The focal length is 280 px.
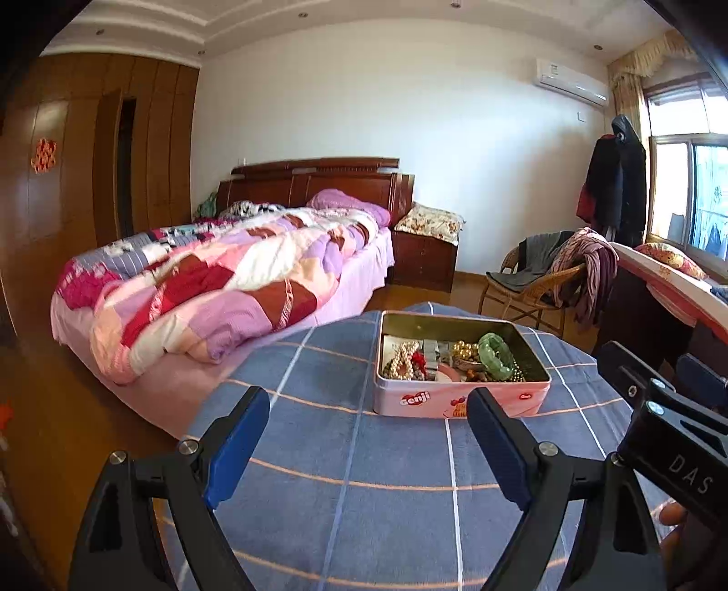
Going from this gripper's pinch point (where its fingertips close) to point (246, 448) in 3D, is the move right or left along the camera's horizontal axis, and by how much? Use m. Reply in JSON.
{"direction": "left", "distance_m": 0.042}

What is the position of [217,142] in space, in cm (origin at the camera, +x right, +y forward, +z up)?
(-175.3, 249.2, 200.3)

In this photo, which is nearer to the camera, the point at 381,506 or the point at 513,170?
the point at 381,506

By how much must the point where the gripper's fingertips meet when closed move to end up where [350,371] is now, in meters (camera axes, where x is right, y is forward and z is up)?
(-0.020, 0.202, -0.035)

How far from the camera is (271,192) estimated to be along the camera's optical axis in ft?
7.890

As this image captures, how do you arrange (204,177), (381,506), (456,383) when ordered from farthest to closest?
(204,177)
(456,383)
(381,506)

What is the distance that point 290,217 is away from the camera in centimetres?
169.1

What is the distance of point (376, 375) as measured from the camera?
0.264m

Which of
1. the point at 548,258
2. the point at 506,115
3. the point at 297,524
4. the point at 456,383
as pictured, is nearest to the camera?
the point at 297,524

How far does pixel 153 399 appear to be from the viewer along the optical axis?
59.9 cm

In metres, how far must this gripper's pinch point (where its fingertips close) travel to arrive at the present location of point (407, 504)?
0.130

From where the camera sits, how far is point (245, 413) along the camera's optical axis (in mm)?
87

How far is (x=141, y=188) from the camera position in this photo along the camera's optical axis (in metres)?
2.036

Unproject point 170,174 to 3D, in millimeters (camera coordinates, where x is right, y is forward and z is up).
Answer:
(-2320, 2399, 1646)

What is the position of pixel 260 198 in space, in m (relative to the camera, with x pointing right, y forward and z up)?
(-1.041, 2.434, 1.120)

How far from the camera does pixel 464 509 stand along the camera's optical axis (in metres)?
0.172

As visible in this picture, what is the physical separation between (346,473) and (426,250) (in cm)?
208.9

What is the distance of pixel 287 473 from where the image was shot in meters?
0.199

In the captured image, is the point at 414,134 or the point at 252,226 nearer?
the point at 252,226

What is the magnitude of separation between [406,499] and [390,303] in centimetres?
185.7

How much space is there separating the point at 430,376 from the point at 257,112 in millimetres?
3224

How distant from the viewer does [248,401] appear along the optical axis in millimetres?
95

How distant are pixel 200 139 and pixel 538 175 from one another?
12.359ft

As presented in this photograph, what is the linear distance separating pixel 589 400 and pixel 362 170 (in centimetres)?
241.3

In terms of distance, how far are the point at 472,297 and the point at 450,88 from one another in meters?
1.929

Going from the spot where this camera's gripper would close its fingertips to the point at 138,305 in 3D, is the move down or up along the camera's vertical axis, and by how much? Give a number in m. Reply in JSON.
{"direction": "up", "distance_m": 0.060}

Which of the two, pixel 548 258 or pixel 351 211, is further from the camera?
pixel 351 211
